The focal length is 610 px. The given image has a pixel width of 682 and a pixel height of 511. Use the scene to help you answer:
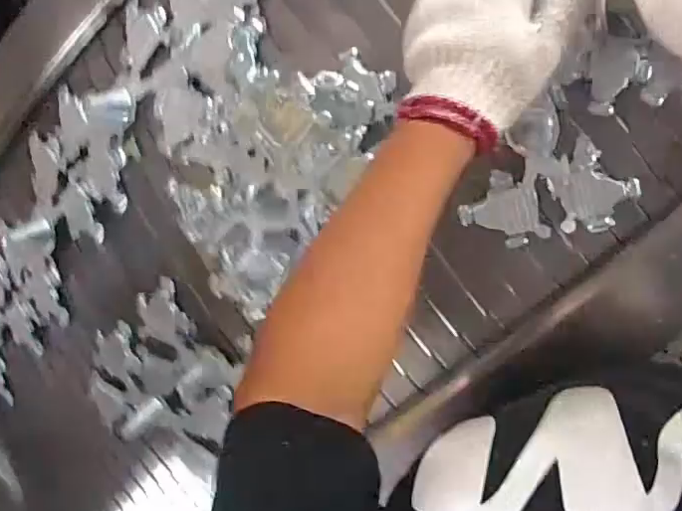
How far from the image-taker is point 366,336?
36.7 cm

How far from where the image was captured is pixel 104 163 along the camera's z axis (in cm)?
61.3

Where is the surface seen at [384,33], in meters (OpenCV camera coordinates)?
(0.033, -0.192, 0.508)

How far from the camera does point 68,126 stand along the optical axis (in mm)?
618

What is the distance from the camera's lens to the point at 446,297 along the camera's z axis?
53.8cm

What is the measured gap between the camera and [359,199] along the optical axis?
0.38 metres

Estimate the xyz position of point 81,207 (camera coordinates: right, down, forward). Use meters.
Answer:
(-0.287, -0.040, 0.622)

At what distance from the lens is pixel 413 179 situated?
37.7 centimetres

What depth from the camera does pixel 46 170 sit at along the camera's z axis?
2.077 feet

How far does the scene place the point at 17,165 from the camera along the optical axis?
65.6cm

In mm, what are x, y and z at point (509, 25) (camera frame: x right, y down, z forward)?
(105, -149, 362)

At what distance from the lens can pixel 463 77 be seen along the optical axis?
1.217 feet
